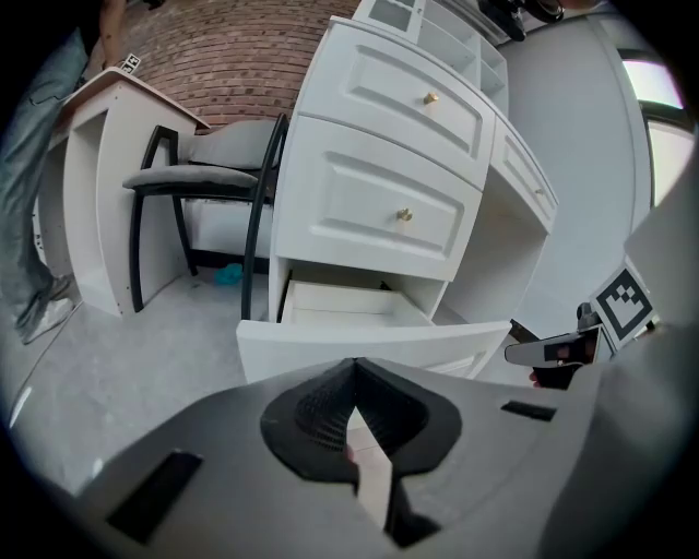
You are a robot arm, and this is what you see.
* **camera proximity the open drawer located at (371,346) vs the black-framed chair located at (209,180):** the open drawer
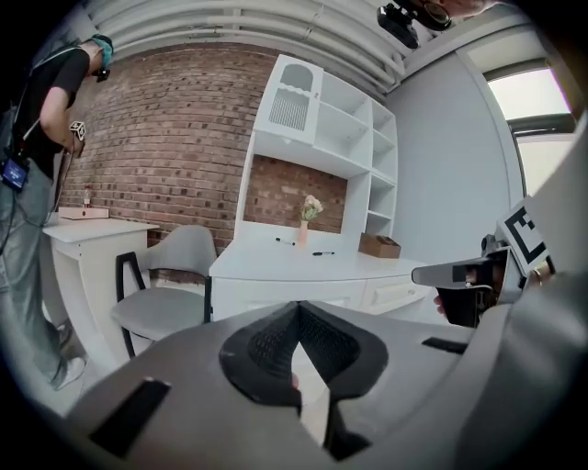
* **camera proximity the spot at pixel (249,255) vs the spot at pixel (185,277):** the spot at pixel (249,255)
